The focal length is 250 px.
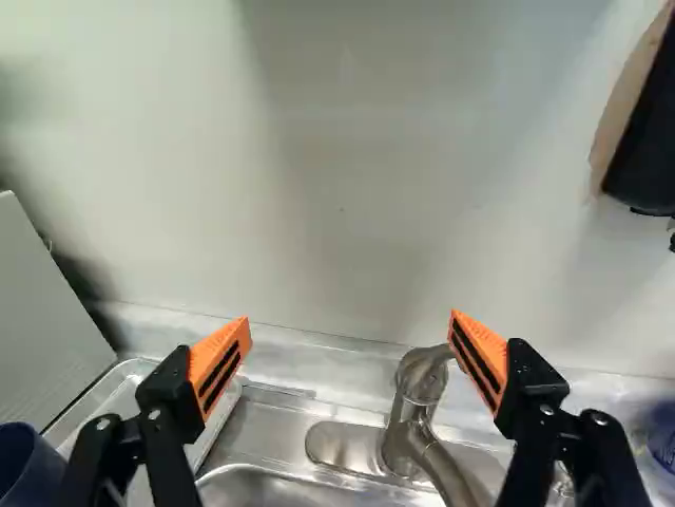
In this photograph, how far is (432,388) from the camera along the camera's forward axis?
239mm

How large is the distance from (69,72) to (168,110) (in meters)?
0.124

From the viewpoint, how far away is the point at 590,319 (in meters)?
0.303

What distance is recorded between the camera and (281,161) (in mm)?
271

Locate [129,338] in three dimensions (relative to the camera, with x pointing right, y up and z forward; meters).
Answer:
(-0.391, -0.134, 0.447)

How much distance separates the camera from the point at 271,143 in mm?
263

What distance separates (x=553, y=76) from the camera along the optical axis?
0.197 m

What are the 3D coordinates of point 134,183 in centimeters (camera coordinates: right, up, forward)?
(-27.2, 10.4, 31.9)

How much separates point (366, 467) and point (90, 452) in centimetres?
32.2

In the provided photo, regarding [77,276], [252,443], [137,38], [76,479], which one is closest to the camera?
[76,479]

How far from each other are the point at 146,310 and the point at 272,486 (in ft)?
1.144

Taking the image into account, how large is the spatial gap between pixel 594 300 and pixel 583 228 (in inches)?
3.94

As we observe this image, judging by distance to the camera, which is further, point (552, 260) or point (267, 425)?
point (267, 425)

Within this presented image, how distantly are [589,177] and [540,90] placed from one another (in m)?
0.095

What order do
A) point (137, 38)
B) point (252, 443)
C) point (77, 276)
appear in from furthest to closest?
point (77, 276) > point (252, 443) > point (137, 38)

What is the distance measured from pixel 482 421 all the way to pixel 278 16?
544 millimetres

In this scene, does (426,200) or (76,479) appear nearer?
(76,479)

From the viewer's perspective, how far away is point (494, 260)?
11.27 inches

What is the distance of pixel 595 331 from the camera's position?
0.310 m

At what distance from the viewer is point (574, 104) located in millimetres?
203

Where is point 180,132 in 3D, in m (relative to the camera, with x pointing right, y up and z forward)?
(-0.183, 0.145, 0.274)

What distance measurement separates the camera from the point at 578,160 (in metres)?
0.223
